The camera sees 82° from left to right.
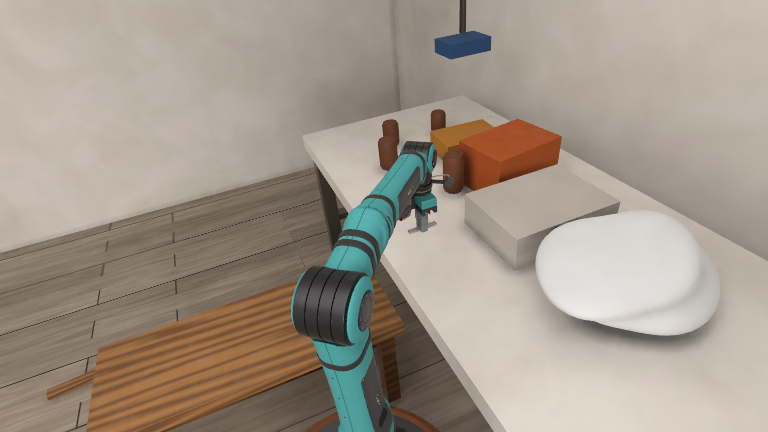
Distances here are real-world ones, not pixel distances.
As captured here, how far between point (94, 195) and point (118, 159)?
334 millimetres

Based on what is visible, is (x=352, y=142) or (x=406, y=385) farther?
(x=352, y=142)

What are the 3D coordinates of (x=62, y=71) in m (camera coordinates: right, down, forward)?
(-2.011, -0.904, 2.762)

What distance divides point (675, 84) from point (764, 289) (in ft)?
2.385

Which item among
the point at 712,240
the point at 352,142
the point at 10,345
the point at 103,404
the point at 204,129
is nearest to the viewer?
the point at 712,240

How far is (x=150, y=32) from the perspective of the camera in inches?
111.82

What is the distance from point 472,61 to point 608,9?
100.3 centimetres

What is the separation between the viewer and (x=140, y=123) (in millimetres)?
3084

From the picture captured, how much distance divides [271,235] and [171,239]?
72.3cm

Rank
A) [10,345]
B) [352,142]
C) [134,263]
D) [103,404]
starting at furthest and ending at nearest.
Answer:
1. [134,263]
2. [10,345]
3. [352,142]
4. [103,404]

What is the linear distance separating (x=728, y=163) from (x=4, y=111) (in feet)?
12.298

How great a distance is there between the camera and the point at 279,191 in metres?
3.505

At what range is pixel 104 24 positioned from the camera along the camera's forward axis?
272.6 cm

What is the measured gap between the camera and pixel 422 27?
3.042 metres

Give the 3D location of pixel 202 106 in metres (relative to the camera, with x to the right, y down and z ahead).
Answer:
(-1.311, -0.791, 3.189)

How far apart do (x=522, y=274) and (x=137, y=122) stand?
9.474 ft

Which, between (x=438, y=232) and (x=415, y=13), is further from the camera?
(x=415, y=13)

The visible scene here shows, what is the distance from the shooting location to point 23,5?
8.317ft

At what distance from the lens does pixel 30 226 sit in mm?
3139

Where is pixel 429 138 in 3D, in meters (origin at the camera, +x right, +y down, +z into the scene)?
(0.217, -0.369, 2.102)

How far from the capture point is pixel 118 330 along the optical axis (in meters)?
2.428

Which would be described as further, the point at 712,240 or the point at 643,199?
the point at 643,199

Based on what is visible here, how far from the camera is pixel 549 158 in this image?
1630 mm
